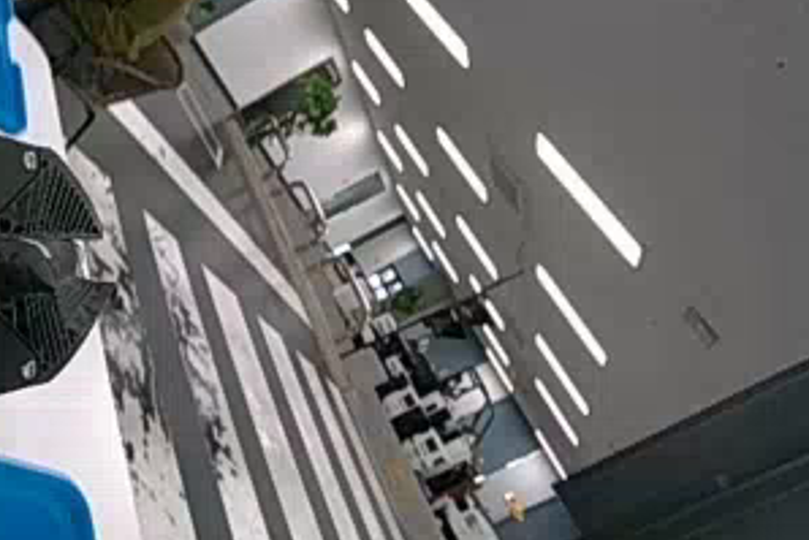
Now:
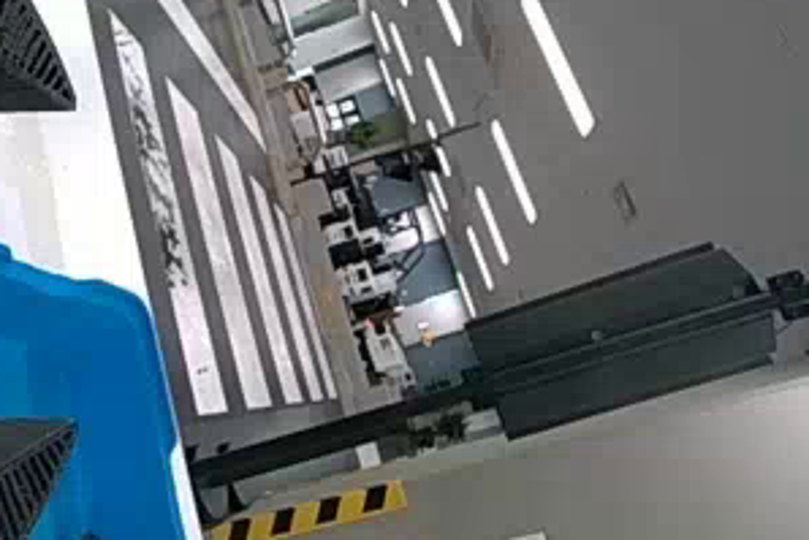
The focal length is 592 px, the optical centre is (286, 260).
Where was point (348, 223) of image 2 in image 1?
[408, 391]
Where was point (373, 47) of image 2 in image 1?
[404, 217]
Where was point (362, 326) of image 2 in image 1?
[442, 504]
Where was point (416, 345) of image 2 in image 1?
[507, 520]
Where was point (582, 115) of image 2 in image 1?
[627, 246]
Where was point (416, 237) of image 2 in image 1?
[483, 397]
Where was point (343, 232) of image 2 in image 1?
[403, 401]
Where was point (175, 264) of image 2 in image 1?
[222, 453]
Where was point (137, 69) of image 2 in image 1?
[172, 260]
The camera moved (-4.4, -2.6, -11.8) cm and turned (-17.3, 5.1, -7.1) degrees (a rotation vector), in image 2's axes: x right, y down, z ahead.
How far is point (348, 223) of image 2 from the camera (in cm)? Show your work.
In image 1: (408, 391)
Lens distortion: small
With the camera's turn undone = (408, 391) rotated by (17.3, -5.1, 7.1) degrees = (346, 220)
Parallax in y = 220 - 223 = -3 px, too small to triangulate
Estimated depth ≈ 854.3 cm
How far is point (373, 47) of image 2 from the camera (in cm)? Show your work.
In image 1: (404, 217)
Lens distortion: small
With the camera's turn undone = (404, 217) rotated by (17.3, -5.1, 7.1) degrees = (372, 43)
Parallax in y = 43 - 47 = -4 px, too small to triangulate
Estimated depth ≈ 754.9 cm
